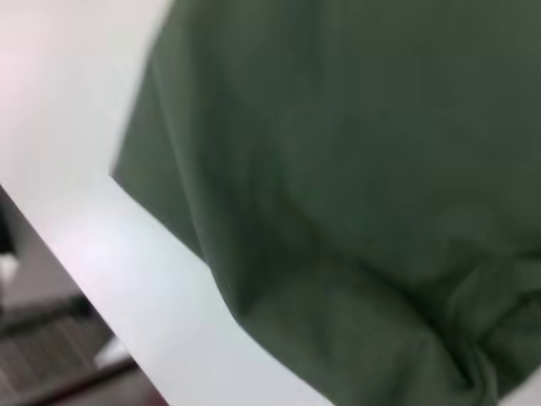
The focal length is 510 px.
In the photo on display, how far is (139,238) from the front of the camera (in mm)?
313

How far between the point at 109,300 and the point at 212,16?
182 millimetres

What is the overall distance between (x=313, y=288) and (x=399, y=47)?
0.394 ft

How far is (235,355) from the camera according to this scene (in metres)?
0.286

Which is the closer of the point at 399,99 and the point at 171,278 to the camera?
the point at 399,99

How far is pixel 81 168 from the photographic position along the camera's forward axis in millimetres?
329

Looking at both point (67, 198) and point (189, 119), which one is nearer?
point (189, 119)

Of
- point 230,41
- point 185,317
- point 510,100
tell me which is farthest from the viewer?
point 185,317

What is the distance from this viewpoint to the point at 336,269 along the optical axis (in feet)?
0.828

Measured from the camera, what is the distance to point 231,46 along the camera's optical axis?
0.837 ft

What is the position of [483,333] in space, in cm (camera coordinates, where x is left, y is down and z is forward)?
(-8.9, 5.5, 22.1)

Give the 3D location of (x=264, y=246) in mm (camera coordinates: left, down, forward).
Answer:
(6, 22, 265)

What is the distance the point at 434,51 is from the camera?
0.738ft

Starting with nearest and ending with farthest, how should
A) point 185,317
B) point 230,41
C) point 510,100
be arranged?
point 510,100
point 230,41
point 185,317

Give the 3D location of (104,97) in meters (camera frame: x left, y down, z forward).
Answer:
(0.107, -0.067, 0.322)

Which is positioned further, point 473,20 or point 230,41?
point 230,41

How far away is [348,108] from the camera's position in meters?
0.245

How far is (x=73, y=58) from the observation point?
1.088 ft

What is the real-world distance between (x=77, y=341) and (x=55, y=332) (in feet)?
0.309

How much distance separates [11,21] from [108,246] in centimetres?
17.3

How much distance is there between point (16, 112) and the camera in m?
0.351

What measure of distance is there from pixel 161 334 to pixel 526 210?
20.8cm

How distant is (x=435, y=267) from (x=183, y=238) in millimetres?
139
